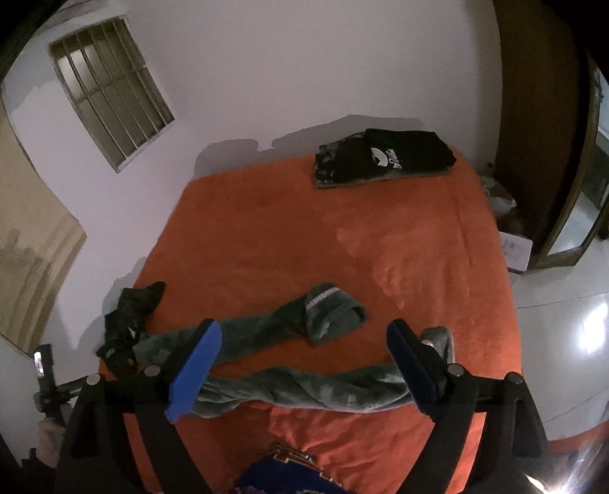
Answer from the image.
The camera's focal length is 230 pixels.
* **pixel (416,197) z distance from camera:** 0.71 m.
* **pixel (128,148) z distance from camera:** 0.83 m.
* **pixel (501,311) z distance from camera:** 0.42 m.
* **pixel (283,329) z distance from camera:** 0.56 m.
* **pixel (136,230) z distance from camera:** 0.95 m.
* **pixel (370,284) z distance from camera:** 0.58 m.
